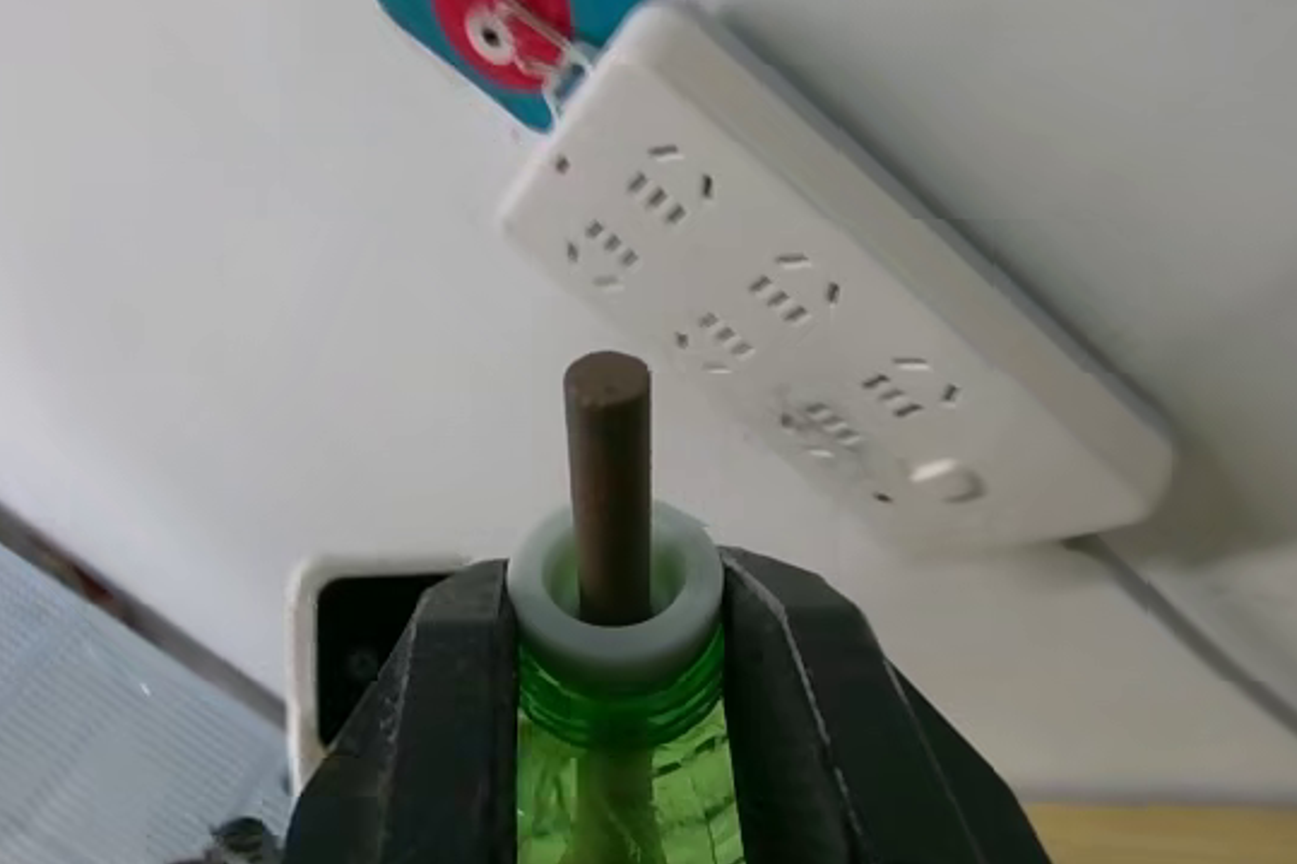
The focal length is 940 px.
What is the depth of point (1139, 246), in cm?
21.0
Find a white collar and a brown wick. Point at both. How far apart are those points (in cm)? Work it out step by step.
White collar: at (609, 651), depth ≈ 8.4 cm
Brown wick: at (607, 475), depth ≈ 8.0 cm
Gap across the image ≈ 1.6 cm
Depth gap = 8.4 - 8.0 = 0.4 cm
Straight-line distance = √(gap across the image² + depth gap²) = √(1.6² + 0.4²) = 1.6 cm
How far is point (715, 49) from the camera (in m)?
0.20
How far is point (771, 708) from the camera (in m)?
0.08
